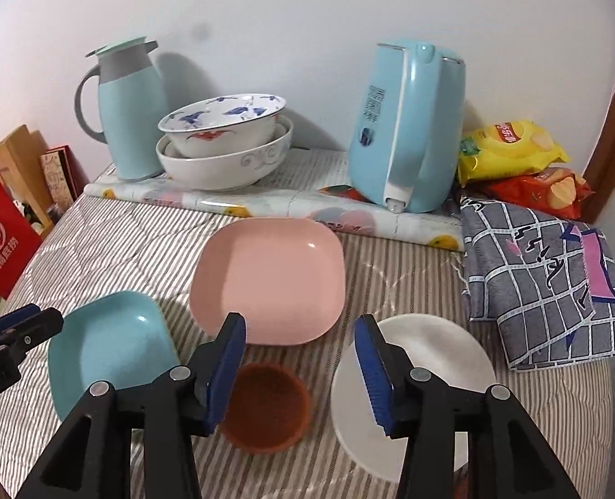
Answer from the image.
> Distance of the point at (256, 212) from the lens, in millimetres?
about 326 millimetres
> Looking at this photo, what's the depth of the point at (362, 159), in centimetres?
about 32.6 centimetres
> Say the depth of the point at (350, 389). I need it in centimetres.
about 16.8 centimetres
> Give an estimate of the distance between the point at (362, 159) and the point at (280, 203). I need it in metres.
about 0.113 metres
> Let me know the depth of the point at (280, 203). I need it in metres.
about 0.324 metres
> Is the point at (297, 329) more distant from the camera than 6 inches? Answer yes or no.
yes
